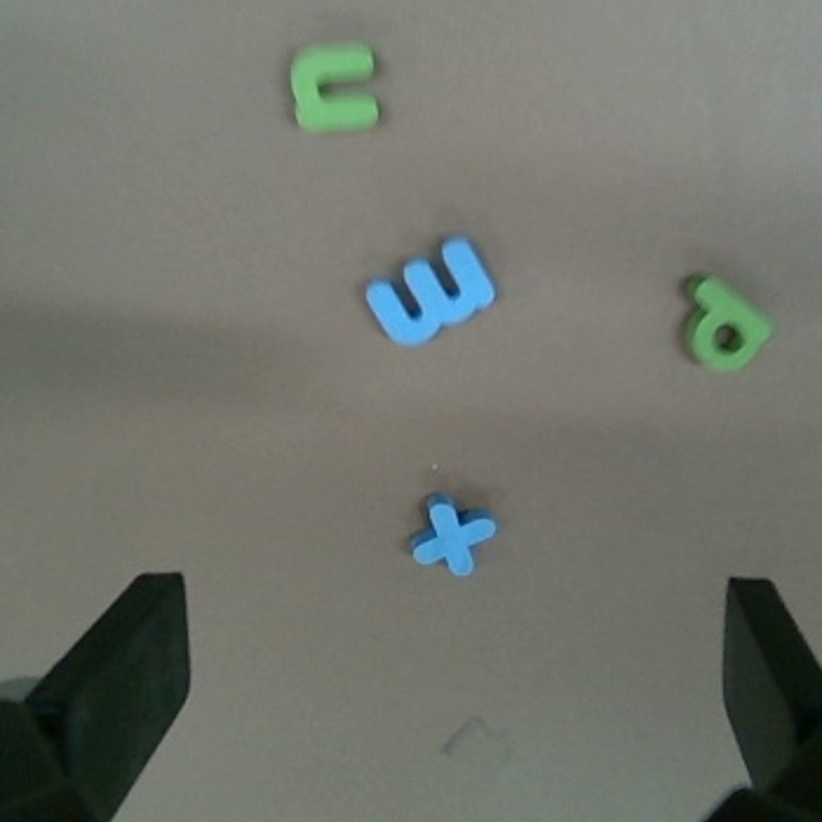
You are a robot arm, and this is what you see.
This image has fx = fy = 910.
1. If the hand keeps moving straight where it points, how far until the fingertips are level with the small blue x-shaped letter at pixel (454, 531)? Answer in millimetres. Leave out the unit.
143
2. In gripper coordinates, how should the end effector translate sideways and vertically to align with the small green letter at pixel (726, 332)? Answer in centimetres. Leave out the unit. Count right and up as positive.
(+8.4, +3.3)
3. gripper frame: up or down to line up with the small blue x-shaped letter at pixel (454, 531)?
down
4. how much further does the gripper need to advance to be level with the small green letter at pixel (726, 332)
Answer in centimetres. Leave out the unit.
15.2
